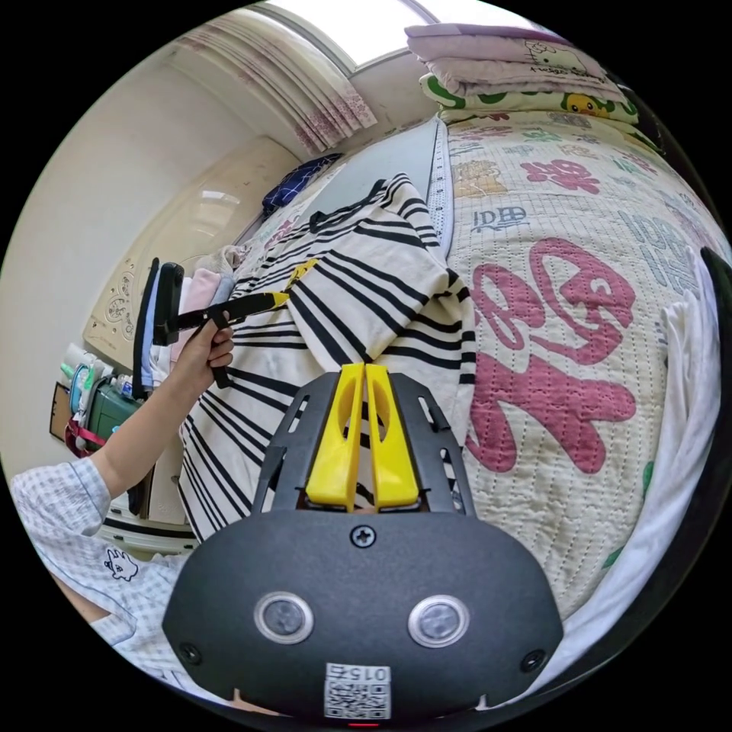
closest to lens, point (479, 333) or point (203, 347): point (479, 333)
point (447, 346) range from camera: 18.7 centimetres
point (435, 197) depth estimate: 29.2 centimetres
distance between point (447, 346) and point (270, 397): 23.3 centimetres
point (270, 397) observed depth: 27.8 centimetres
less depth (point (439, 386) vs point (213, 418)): point (439, 386)
